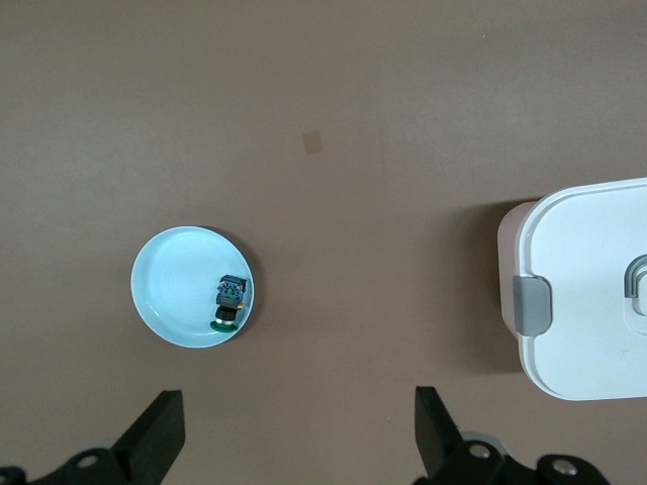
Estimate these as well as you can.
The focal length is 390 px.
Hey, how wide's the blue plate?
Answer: About 18.3 cm.
